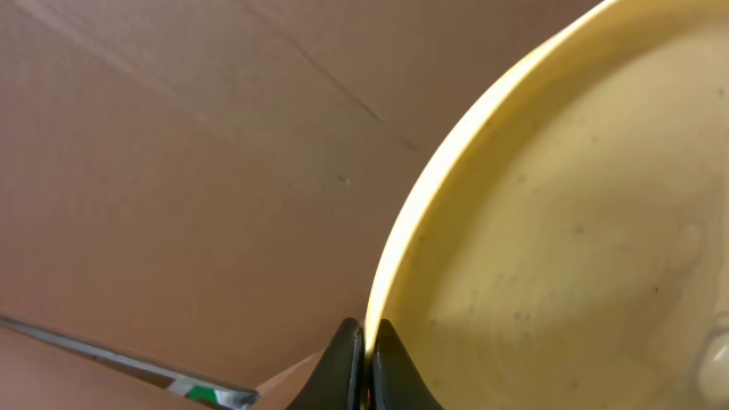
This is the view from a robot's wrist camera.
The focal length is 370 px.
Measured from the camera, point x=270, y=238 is 596 millimetres away.
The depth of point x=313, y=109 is 474 millimetres.
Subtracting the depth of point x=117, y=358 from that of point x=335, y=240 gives -215 millimetres.
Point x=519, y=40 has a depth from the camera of 446 millimetres.
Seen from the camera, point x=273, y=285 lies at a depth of 663 millimetres.
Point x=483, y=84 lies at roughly 475 millimetres from the camera.
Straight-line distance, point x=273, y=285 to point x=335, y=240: 153 millimetres.
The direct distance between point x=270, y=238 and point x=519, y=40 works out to 451 millimetres.
